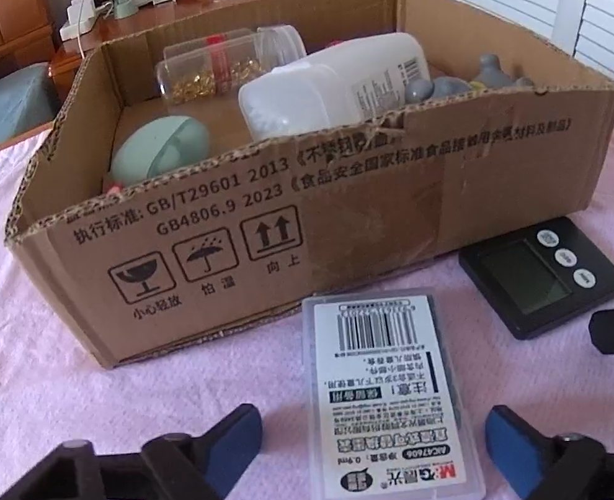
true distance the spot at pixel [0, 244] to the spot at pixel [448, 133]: 27.0 centimeters
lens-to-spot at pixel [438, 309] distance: 17.2 centimeters
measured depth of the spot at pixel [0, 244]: 25.3 centimeters
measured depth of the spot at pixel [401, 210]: 16.9 centimeters
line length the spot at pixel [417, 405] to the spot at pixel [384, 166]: 8.1 centimeters
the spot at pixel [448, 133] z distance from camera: 15.1 centimeters
